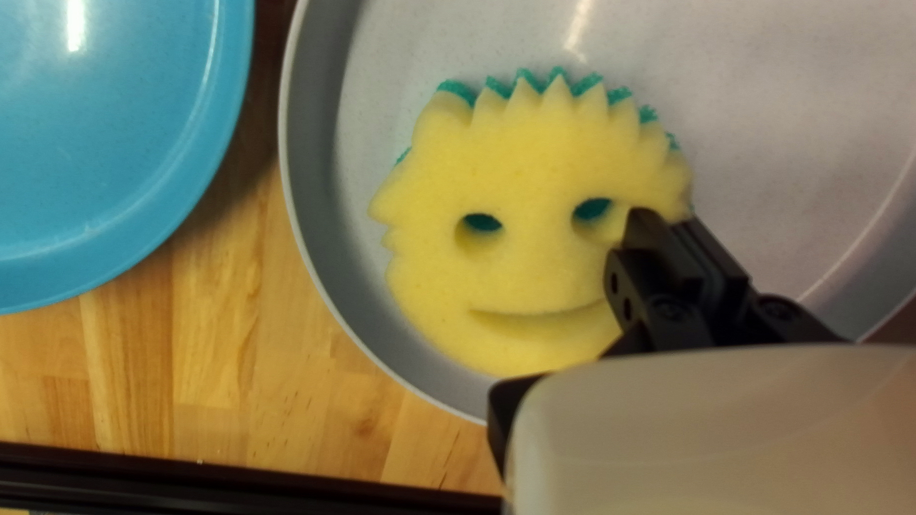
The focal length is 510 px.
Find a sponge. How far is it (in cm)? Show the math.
Location: (506, 267)
Edges: (443, 353), (602, 83)
Size in the image = sqrt((602 - 443)**2 + (353 - 83)**2) = 313 px
Actual size ~ 9.9 cm
Distance = focal length * actual size / size in the image = 510 * 9.9 / 313 = 16.1 cm
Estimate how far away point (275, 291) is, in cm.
21.2
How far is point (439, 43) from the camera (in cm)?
16.5
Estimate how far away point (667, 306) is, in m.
0.11
